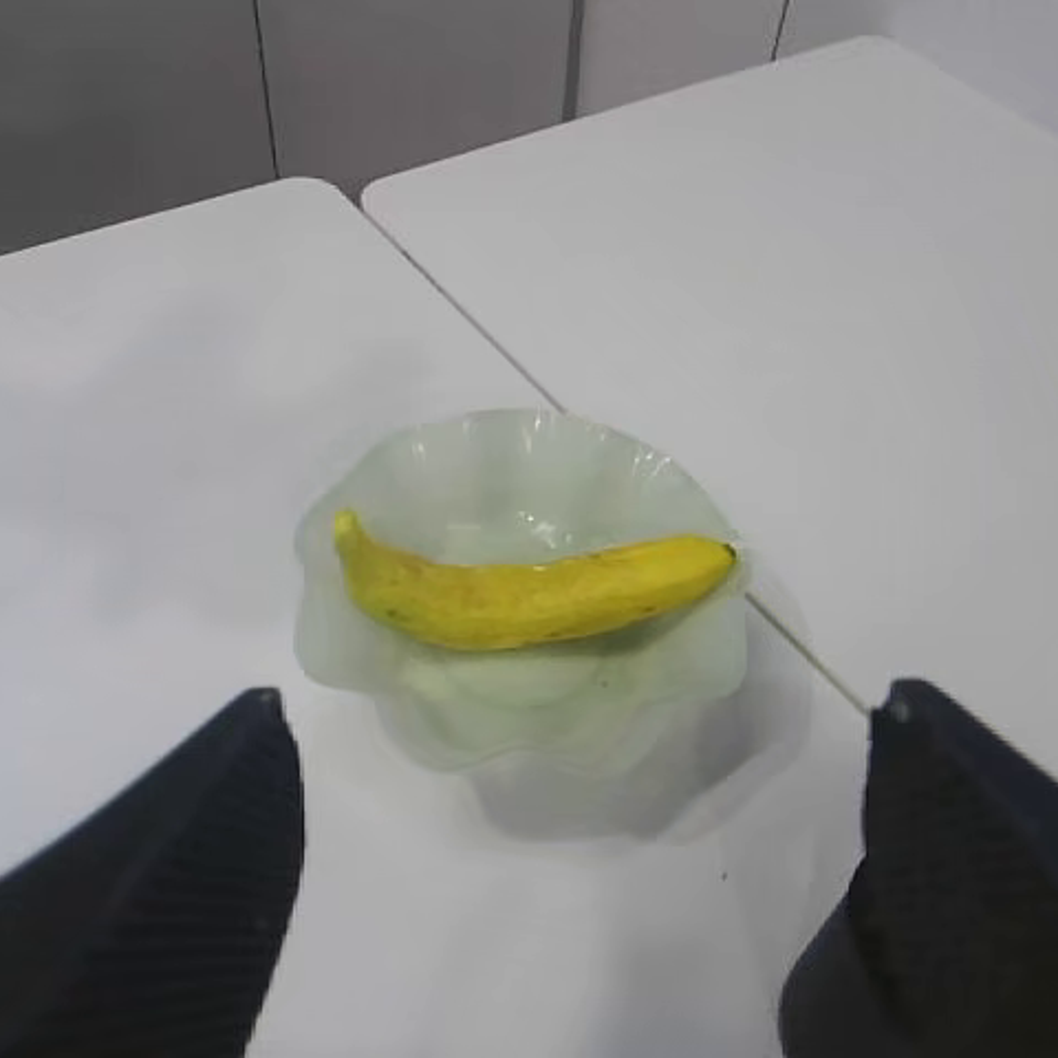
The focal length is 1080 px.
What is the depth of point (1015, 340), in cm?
74.6
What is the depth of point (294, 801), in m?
0.114
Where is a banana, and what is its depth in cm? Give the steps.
Location: (532, 583)
Endpoints: (344, 577), (694, 602)
Apparent size = √((694 − 344)² + (602 − 577)²) = 351 px
True size ≈ 16.1 cm
Distance = focal length × true size ÷ apparent size = 1080 × 16.1 ÷ 351 = 49.5 cm
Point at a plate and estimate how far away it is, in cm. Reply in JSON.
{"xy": [545, 715], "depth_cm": 49.0}
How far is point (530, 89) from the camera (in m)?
1.413
